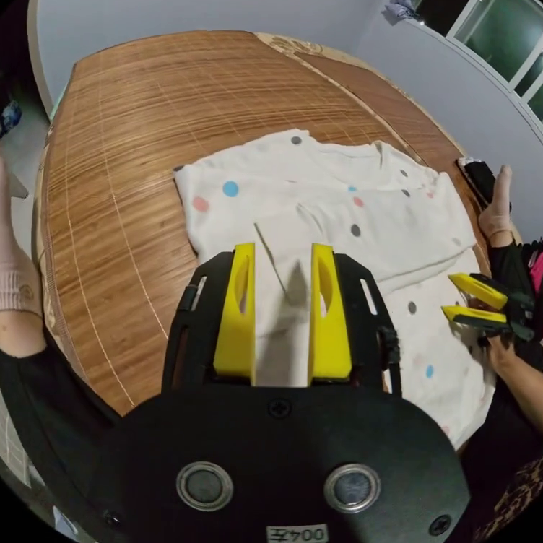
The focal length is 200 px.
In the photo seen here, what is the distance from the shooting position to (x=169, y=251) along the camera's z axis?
0.25 meters

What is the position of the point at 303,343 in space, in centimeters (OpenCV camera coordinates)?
(4.0, 9.2, 25.2)

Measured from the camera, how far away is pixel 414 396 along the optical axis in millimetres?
263

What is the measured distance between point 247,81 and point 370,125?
0.41m

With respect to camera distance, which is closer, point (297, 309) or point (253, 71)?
point (297, 309)

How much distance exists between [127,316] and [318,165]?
1.319 feet

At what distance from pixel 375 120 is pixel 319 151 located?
41.0 centimetres

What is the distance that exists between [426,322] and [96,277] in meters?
0.54

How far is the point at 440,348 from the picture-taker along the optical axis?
1.001 feet

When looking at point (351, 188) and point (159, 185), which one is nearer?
point (159, 185)

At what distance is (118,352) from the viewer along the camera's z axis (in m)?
0.20

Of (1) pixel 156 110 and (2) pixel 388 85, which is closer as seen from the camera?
(1) pixel 156 110

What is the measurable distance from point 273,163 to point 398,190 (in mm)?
309

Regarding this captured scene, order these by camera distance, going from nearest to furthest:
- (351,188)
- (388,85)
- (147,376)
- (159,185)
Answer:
(147,376) < (159,185) < (351,188) < (388,85)

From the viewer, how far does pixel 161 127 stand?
1.003ft

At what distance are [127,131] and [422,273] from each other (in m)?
0.65

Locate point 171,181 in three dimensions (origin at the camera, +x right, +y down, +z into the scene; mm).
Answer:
(-159, -137, 278)

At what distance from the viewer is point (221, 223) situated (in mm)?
259

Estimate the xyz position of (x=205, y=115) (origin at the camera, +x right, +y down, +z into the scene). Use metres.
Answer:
(-0.147, -0.330, 0.343)

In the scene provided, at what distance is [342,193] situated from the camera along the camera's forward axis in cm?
34.2

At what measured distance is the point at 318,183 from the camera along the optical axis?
341 mm

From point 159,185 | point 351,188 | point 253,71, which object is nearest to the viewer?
point 159,185

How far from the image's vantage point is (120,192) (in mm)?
250
